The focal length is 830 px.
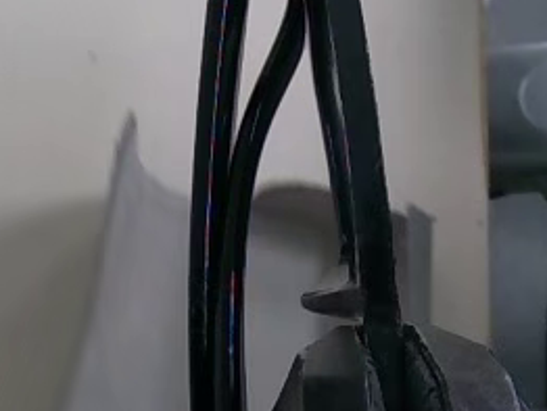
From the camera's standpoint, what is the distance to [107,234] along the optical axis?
0.784 ft

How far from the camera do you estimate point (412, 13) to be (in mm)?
311

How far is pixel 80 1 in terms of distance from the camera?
0.262 metres

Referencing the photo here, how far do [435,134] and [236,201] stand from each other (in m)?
0.186

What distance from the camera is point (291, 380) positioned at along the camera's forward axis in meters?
0.079

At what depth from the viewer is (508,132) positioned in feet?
1.672

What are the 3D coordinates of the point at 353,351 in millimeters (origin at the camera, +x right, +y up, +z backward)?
(8, -15, -82)

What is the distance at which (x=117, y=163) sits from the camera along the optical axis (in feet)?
0.812

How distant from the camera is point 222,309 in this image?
0.387ft

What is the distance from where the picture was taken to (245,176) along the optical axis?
0.402 ft

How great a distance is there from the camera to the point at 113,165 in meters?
0.247

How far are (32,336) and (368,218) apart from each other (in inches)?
6.18

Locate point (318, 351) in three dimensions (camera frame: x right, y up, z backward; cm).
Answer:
(0.5, -1.5, -8.3)

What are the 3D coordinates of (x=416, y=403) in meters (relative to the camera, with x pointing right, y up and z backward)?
(0.013, -0.018, -0.074)
